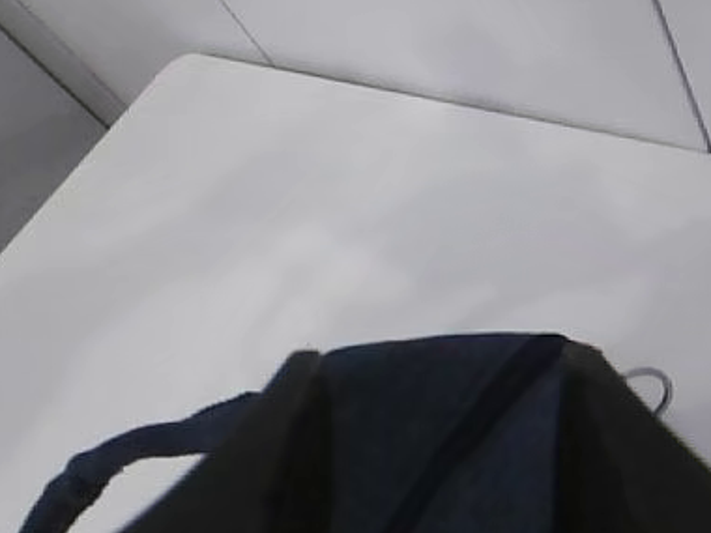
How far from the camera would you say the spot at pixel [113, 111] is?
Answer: Approximately 45.5 inches.
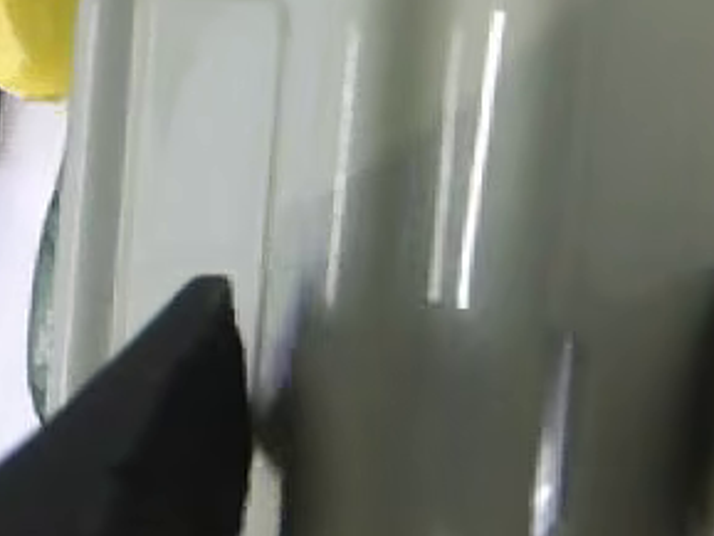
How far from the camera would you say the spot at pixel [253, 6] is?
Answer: Approximately 4.5 inches.
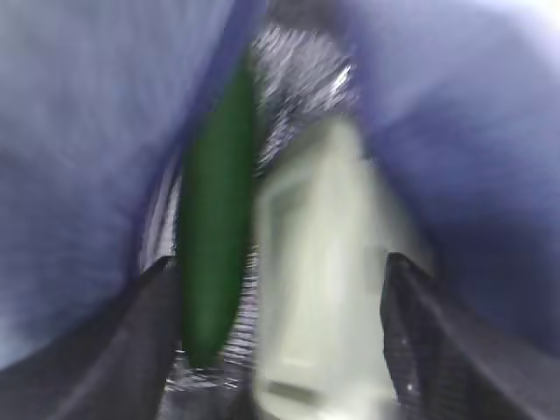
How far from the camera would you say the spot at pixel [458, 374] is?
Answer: Approximately 2.8 inches.
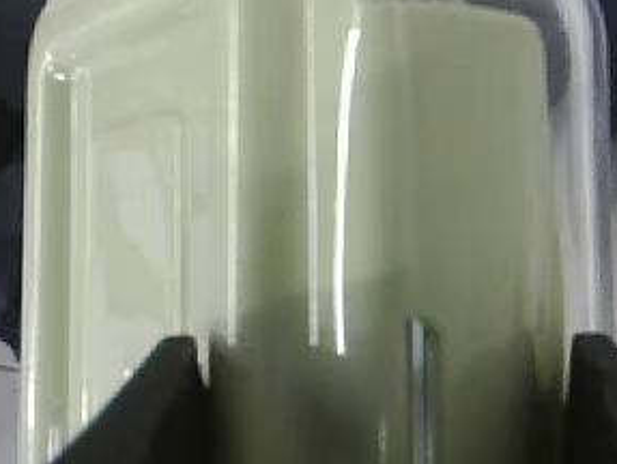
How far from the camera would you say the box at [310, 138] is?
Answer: Approximately 4.0 inches.
